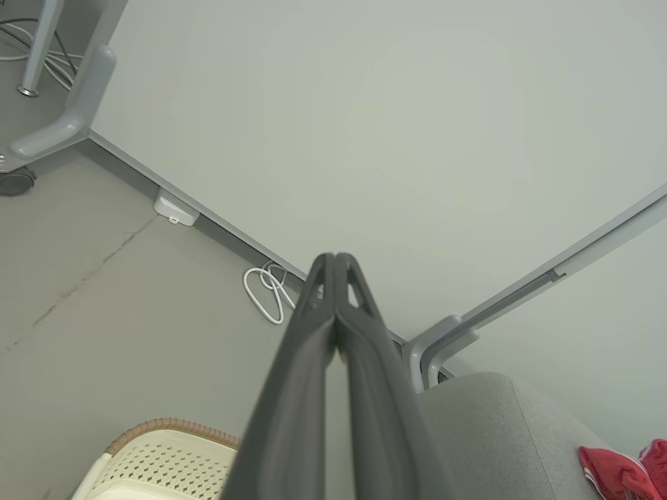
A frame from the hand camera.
camera-to-point (570, 89) distance - 0.555 m
more distant: point (333, 111) or point (245, 206) - point (245, 206)
closest between point (518, 353) and point (458, 395) - point (458, 395)
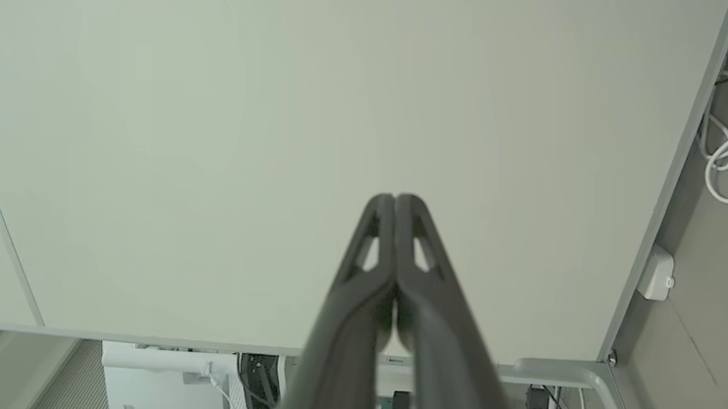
camera-to-point (467, 101) distance - 0.702 m
more distant: point (607, 275) or point (191, 337) - point (191, 337)
closest between point (309, 37) and point (548, 209) - point (309, 37)
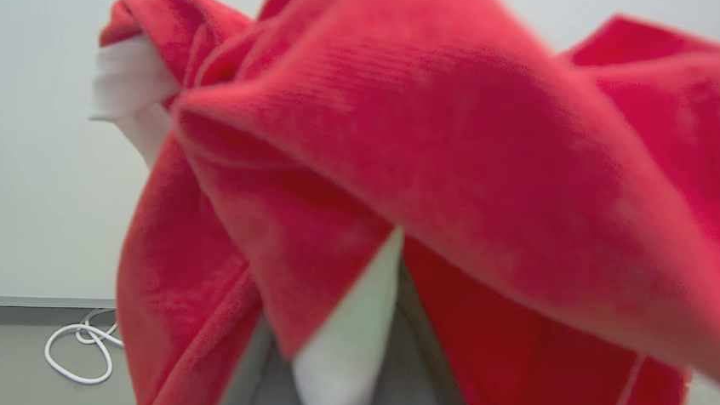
camera-to-point (112, 357) distance - 0.706 m
